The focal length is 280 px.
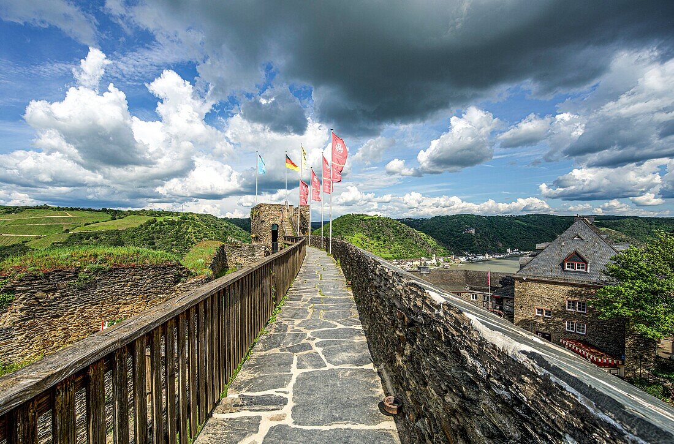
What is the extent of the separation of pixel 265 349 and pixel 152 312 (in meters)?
2.68

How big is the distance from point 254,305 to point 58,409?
335 cm

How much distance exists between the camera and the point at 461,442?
5.19 ft

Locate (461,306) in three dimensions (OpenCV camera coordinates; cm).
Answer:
(91, 62, 206)

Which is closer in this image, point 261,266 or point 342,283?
point 261,266

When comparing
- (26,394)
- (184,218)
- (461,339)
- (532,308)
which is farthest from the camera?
(184,218)

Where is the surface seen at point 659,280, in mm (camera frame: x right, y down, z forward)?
(24599, 4485, 21438)

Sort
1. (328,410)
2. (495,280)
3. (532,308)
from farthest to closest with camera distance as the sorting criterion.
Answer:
(495,280), (532,308), (328,410)

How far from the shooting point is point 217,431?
2557mm

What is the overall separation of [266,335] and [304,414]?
2.21m

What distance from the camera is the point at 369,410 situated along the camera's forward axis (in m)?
2.93

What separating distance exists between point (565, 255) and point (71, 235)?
48730 mm

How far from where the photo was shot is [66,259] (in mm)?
11078

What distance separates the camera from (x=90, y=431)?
135 cm

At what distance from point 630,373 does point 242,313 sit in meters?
34.4

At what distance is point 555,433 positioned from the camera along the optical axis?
0.97m

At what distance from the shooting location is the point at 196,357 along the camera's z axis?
8.30ft

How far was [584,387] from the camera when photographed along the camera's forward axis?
0.93 metres

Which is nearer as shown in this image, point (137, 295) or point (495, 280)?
point (137, 295)

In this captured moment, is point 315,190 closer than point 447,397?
No

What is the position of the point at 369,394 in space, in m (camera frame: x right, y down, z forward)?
(0.37, 1.96, 3.20)

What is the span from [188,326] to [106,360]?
91cm

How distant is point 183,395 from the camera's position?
2.25 m
